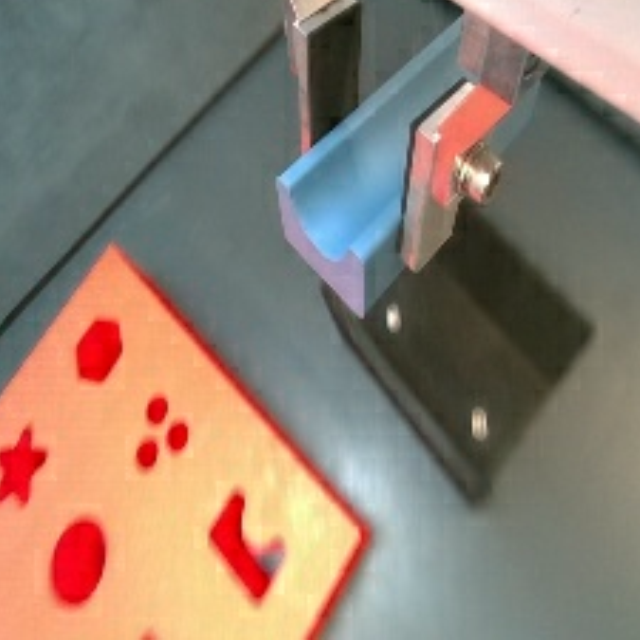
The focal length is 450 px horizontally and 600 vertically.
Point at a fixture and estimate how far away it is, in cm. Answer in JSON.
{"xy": [470, 368], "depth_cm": 29.1}
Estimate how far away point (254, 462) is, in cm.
25.4
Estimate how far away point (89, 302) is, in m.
0.305
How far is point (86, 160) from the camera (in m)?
0.368
